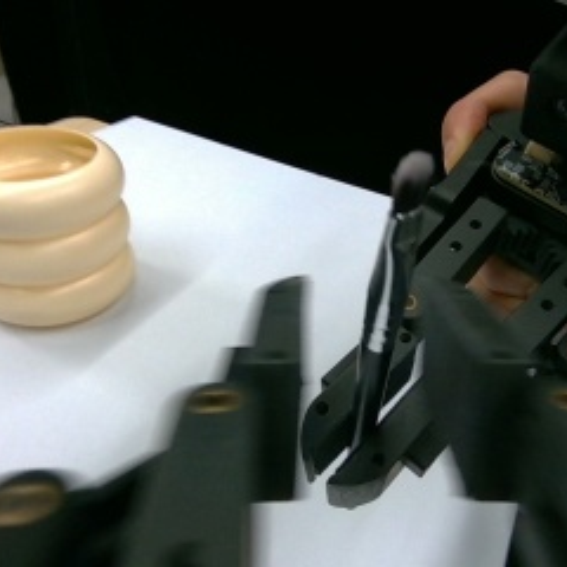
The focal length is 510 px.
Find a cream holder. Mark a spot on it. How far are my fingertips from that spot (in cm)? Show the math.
Where the fingertips would meet: at (367, 317), depth ≈ 11.4 cm
Cream holder: at (27, 183), depth ≈ 26.9 cm
Ahead = object depth - fingertip depth = 26.9 - 11.4 = 15.5 cm
Right of the fingertips ≈ -16.6 cm
Down from the fingertips ≈ -6.1 cm
Distance = sqrt(ahead^2 + right^2 + down^2) = sqrt(15.5^2 + (-16.6)^2 + (-6.1)^2) = 23.5 cm
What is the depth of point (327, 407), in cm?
12.3
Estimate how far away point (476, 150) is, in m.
0.171
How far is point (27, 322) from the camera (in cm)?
31.2
